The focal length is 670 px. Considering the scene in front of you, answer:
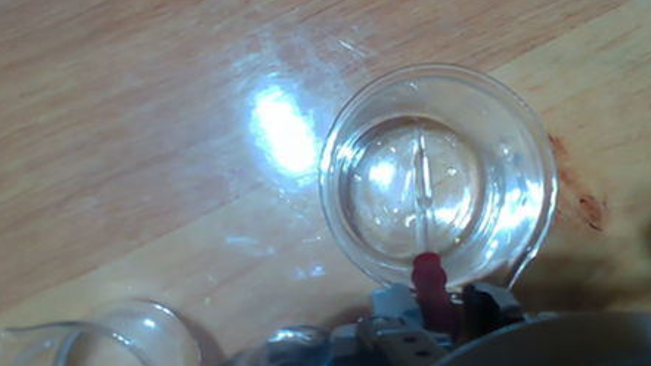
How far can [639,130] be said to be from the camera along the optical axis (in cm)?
32.7

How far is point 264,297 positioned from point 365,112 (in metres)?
0.102

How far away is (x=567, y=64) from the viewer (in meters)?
0.328

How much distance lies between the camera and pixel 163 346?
0.323m

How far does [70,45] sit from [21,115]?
0.043 meters

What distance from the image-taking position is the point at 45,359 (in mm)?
320

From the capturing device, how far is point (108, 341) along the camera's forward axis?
32.2 cm

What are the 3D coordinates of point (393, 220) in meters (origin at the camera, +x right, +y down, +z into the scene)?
(0.033, 0.018, 0.326)

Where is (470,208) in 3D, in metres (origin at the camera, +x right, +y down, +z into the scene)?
(0.070, 0.012, 0.325)

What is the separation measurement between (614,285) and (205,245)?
0.199 m

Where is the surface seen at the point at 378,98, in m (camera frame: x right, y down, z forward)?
(0.026, -0.041, 0.320)

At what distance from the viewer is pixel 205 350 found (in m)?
0.329

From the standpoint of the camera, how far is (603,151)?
0.327 meters

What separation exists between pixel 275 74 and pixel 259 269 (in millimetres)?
97

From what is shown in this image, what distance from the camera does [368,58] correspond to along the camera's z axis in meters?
0.329

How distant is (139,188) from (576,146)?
21.5 cm

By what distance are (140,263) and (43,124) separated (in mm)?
85

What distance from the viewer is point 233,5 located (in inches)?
13.05
